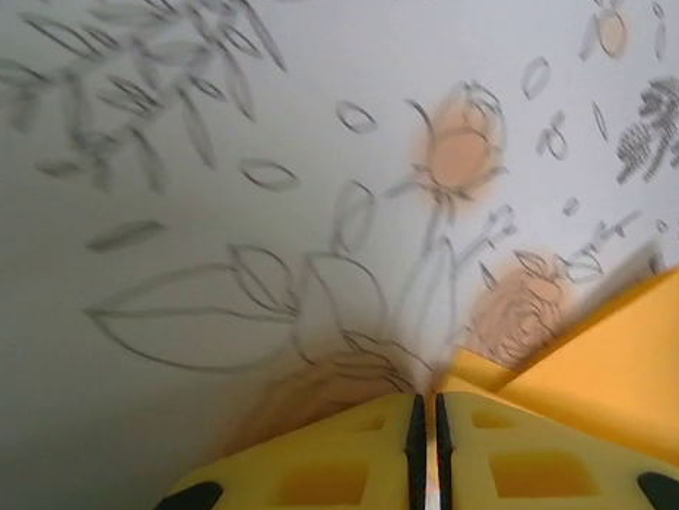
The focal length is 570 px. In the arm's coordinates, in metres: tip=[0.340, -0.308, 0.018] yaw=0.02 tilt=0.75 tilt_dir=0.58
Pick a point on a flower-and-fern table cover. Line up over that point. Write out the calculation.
Flower-and-fern table cover: pixel (304, 126)
Going straight down, the gripper lands at: (417, 410)
Offset right in the image ~ -0.020 m
Offset up in the image ~ 0.046 m
Image right, in the arm's axes = (cos(yaw), sin(yaw)) = (cos(0.02), sin(0.02)) = (1.000, 0.020)
Image up, in the arm's axes = (-sin(yaw), cos(yaw)) = (-0.020, 1.000)
Move = offset right * image right + offset up * image up = -0.020 * (1.000, 0.020) + 0.046 * (-0.020, 1.000) = (-0.021, 0.046) m
Goal = tip + move = (0.340, -0.308) + (-0.021, 0.046) = (0.319, -0.262) m
Length of the move = sqrt((-0.021)**2 + 0.046**2) = 0.051 m
Lined up to begin with (within 0.02 m)? 0.051 >= 0.02, so no
